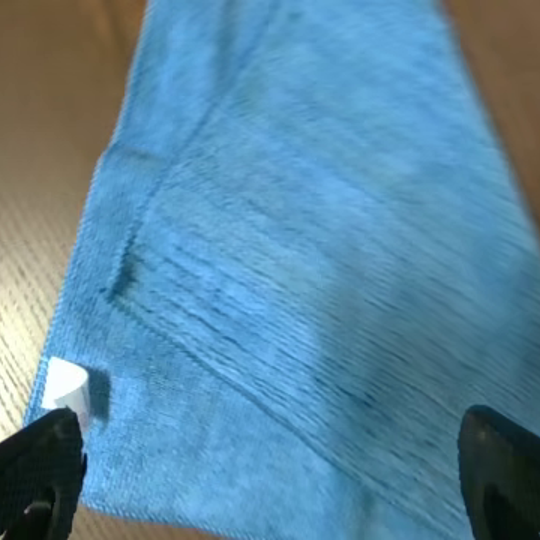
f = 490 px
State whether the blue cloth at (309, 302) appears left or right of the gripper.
Right
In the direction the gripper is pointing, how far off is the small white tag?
93 millimeters
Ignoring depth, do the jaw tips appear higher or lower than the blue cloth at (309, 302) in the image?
Lower
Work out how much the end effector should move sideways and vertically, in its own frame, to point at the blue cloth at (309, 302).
Right by 19 millimeters, then down by 29 millimeters
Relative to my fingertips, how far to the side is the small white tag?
Left by 83 millimeters
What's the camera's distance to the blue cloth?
208 millimeters
